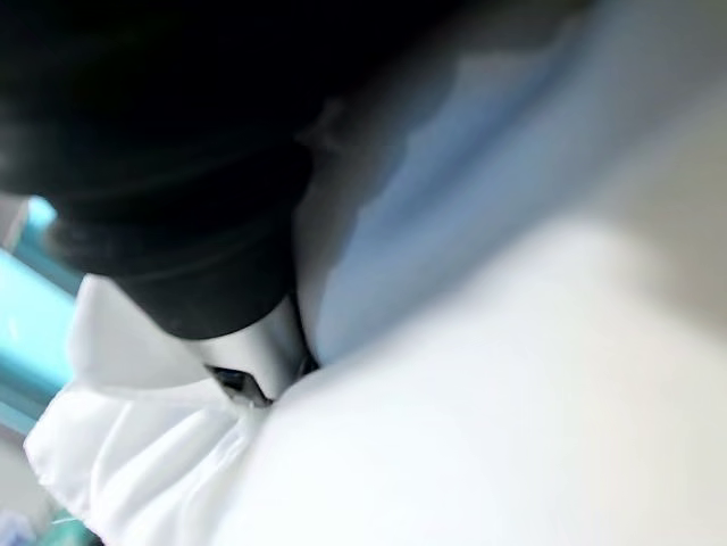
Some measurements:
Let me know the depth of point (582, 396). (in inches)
The camera is 3.8 inches from point (582, 396).
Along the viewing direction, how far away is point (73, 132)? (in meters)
It's 0.081 meters away.
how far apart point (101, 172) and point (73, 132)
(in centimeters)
Around 1.1 centimeters.
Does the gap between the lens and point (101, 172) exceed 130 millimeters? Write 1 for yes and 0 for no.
0
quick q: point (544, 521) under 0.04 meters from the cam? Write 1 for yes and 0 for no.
0
